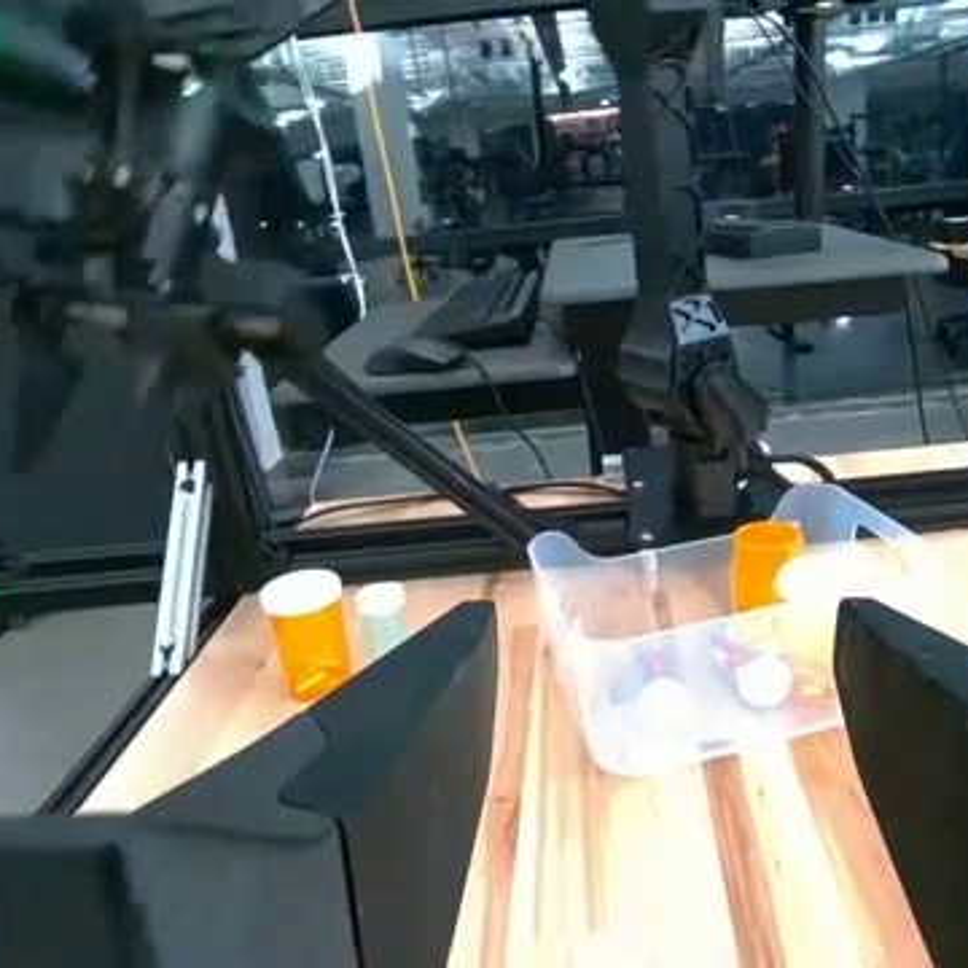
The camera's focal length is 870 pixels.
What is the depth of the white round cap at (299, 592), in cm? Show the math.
Real size: about 4.7 cm
Endpoints: (259, 592), (340, 592)
Size in the image = 340 - 259 = 81 px
Distance from the camera = focal length * real size / size in the image = 870 * 4.7 / 81 = 50.5 cm
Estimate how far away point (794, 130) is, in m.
1.397
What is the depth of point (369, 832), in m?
0.063
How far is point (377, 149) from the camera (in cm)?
337.3
